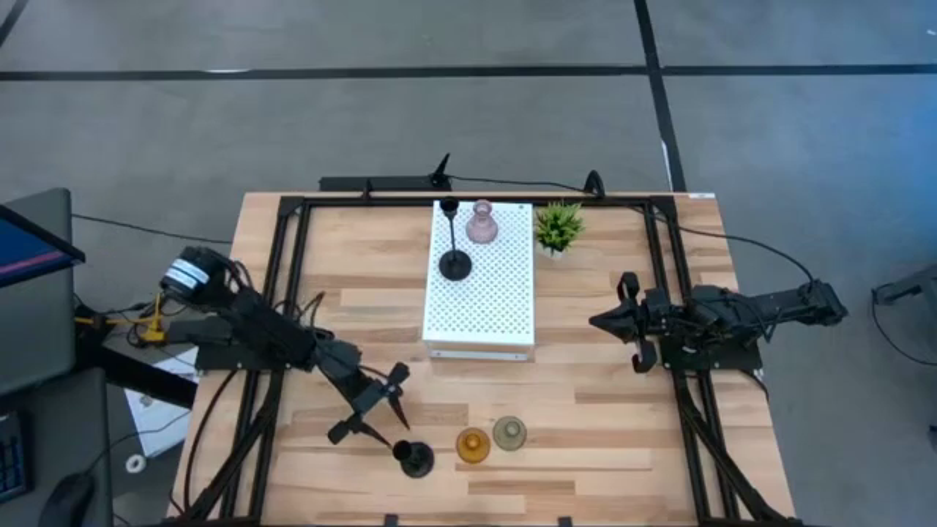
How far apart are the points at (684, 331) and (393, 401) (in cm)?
54.7
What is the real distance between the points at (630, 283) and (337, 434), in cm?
60.1
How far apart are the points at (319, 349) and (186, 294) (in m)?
0.22
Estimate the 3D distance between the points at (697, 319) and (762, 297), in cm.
17.4
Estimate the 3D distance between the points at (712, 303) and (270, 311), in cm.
73.8
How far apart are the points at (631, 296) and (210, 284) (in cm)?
74.3
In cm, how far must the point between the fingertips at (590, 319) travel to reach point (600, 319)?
1.9
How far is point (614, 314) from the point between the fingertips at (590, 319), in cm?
4.4
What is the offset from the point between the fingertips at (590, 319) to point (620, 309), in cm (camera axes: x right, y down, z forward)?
5.4, -2.0, -0.5
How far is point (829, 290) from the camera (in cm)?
93.1
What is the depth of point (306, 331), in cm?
84.4
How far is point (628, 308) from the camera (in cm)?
86.2
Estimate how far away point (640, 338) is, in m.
0.85
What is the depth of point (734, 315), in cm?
85.5
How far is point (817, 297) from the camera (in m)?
0.87
